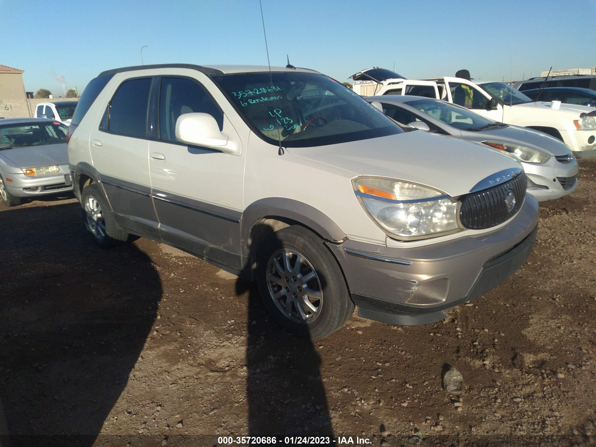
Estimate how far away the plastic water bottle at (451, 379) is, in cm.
264.3
